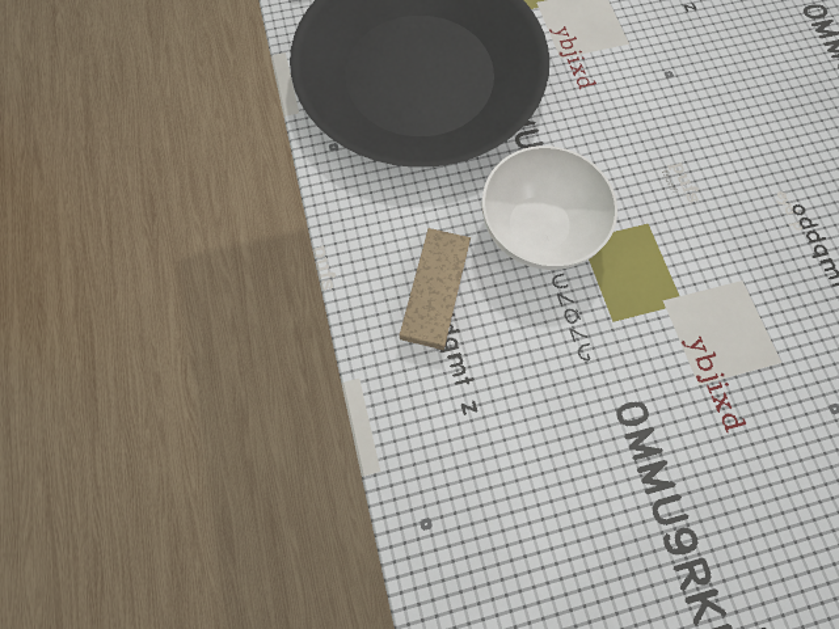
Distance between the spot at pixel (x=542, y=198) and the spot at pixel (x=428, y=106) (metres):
0.13 meters
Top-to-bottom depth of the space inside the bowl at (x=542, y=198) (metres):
0.03 meters
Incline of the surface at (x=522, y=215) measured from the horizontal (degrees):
0 degrees
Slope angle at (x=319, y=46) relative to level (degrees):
28 degrees
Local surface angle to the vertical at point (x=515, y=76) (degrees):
63 degrees
